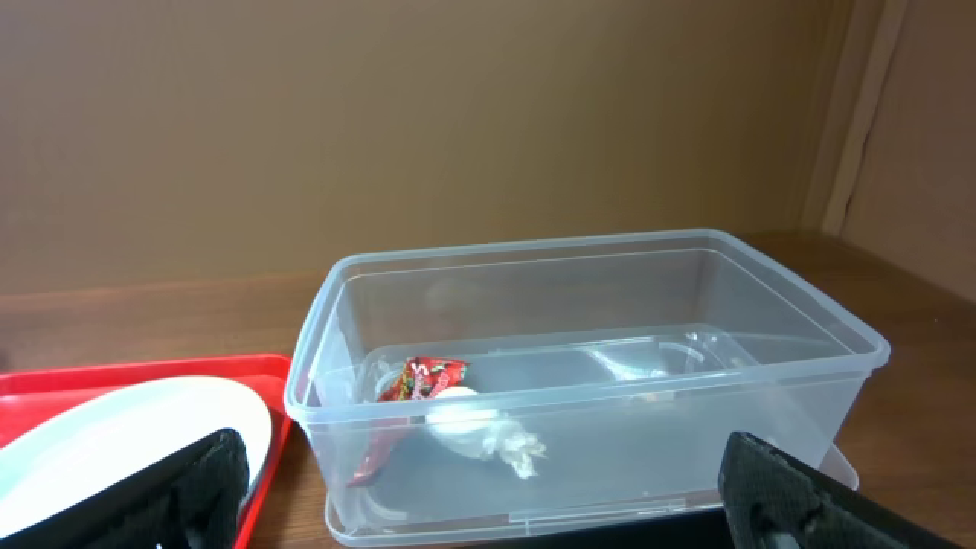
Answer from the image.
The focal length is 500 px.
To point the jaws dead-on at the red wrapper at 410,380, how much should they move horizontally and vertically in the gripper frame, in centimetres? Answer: left 5.8 cm, down 16.5 cm
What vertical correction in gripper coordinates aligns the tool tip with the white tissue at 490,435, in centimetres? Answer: down 10.2 cm
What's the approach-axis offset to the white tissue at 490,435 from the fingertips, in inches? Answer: around 4.6 in
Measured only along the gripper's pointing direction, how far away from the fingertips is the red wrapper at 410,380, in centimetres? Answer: around 24.4 cm
